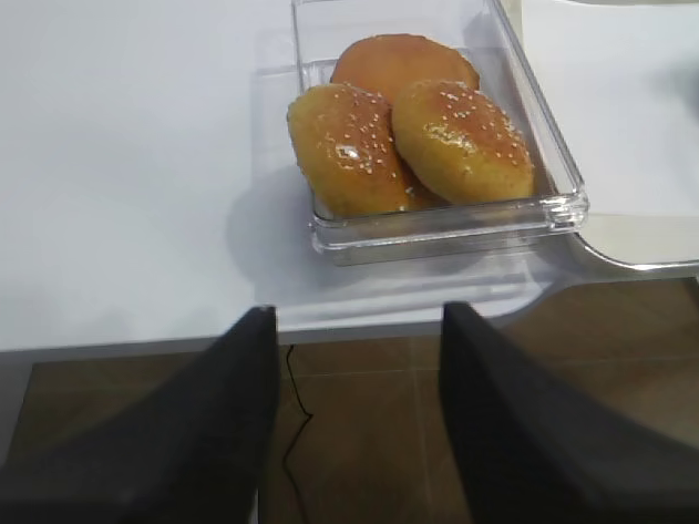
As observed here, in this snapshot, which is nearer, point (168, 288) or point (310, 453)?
point (168, 288)

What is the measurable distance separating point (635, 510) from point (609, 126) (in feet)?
1.135

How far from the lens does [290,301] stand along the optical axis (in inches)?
11.09

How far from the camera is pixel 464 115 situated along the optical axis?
0.250 metres

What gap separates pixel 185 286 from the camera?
0.288 meters

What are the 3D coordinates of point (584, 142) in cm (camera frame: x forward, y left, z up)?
(34.0, -14.8, 7.5)

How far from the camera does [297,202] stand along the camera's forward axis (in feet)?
1.033

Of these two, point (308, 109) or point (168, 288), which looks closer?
point (308, 109)

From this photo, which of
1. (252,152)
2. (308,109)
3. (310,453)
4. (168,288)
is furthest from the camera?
(310,453)

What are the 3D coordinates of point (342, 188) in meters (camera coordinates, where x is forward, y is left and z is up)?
(0.248, 0.003, 0.034)

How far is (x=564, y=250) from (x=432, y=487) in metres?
0.818

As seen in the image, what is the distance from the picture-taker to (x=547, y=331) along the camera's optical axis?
1.143m

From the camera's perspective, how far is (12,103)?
0.360 metres

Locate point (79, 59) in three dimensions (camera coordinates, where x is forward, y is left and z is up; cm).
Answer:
(38.3, 19.2, 14.4)

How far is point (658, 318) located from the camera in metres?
1.154

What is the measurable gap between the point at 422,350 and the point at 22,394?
79.6cm

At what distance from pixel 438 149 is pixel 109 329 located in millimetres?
186

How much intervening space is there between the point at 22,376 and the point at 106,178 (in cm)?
95.9

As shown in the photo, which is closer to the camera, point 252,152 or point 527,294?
point 527,294

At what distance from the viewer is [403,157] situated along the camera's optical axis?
25.7cm

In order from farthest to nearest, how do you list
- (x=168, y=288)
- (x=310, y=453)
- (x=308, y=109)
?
(x=310, y=453)
(x=168, y=288)
(x=308, y=109)

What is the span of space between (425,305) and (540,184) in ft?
0.288

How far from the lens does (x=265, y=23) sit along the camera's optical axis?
40.0cm
